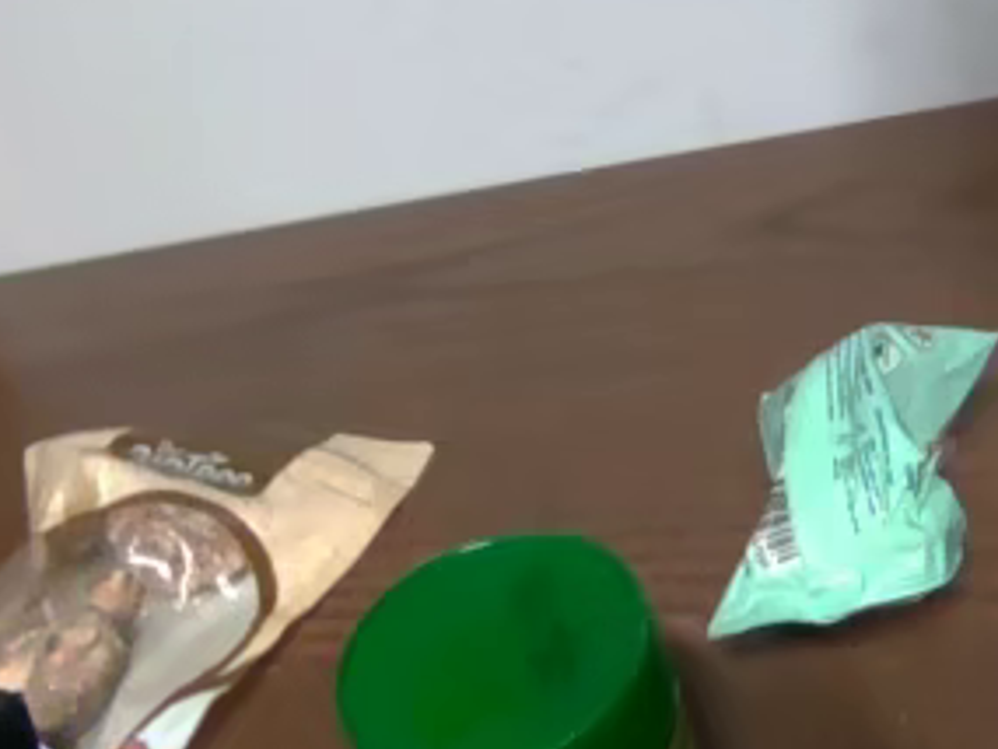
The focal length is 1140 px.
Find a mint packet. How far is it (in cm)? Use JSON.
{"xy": [856, 540], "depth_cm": 29.3}
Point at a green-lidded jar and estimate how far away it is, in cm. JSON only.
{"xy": [516, 722], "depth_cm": 21.2}
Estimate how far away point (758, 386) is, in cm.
42.8
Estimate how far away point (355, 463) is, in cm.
43.3
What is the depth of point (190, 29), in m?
0.620
